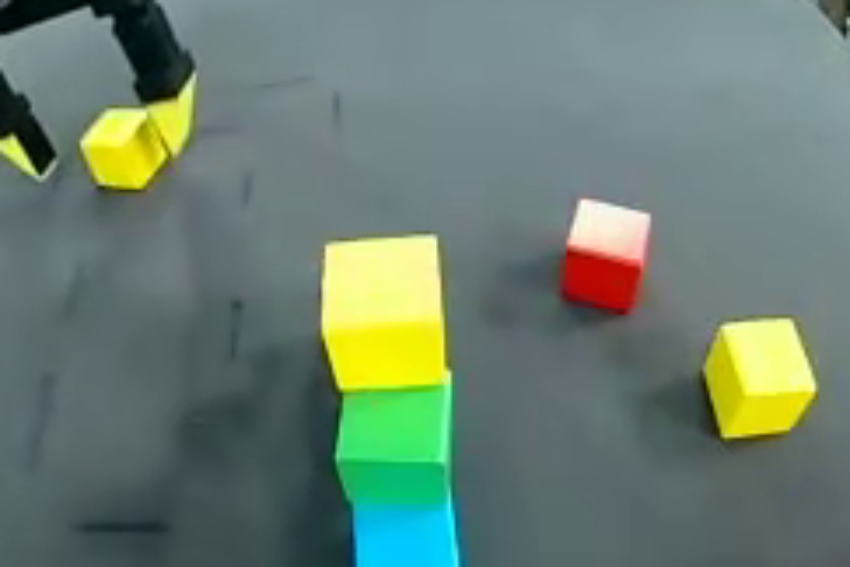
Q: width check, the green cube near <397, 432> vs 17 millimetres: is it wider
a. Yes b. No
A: a.
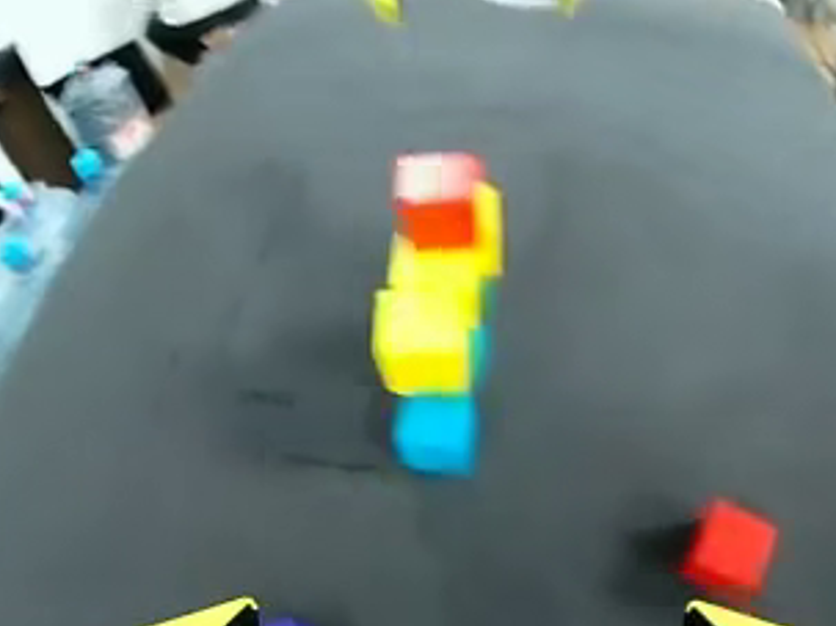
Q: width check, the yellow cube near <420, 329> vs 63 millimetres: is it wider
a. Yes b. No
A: b.
